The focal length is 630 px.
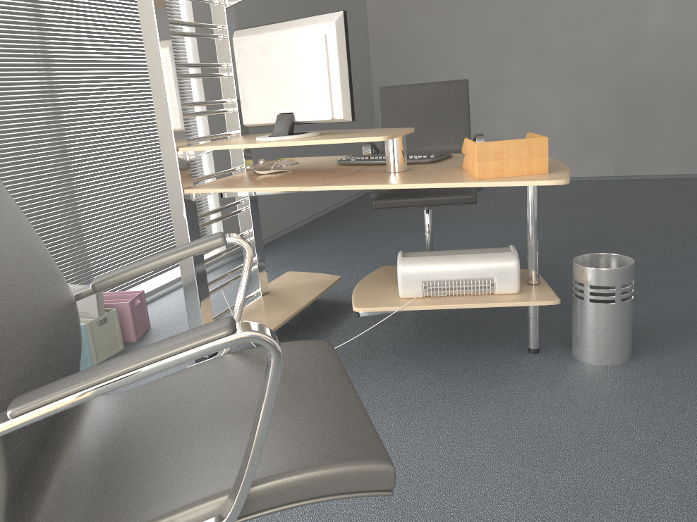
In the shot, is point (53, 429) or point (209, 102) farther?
point (209, 102)

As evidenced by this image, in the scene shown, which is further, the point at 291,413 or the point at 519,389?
the point at 519,389

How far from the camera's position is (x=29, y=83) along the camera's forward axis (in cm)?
283

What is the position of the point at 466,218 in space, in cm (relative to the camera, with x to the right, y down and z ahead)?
(93, -34, 491)

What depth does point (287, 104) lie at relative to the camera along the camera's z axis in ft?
7.64

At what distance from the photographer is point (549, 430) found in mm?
1895

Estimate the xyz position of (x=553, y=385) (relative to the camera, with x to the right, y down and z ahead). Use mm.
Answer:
(706, 430, 2163)

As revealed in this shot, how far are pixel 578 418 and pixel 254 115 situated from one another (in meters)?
1.59

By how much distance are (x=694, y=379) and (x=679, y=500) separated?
0.70 meters

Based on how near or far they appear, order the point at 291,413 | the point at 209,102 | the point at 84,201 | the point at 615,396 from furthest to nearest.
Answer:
the point at 84,201
the point at 209,102
the point at 615,396
the point at 291,413

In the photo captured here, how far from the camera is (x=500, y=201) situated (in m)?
5.42

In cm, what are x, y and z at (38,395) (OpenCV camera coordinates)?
(-35, 15, 71)

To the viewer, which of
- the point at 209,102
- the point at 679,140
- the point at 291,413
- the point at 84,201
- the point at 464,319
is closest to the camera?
the point at 291,413

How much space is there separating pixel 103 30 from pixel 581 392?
2.85 meters

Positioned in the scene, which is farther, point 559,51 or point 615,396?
point 559,51

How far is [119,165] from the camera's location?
3.36 meters

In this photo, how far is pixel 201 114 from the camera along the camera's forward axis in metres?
2.54

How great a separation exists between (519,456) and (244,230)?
1634mm

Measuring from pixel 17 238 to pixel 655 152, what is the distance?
5969 millimetres

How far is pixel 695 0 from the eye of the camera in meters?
5.40

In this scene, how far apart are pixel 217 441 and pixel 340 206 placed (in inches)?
195

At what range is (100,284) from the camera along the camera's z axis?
1.21 meters

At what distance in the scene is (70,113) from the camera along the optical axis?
3.04 metres
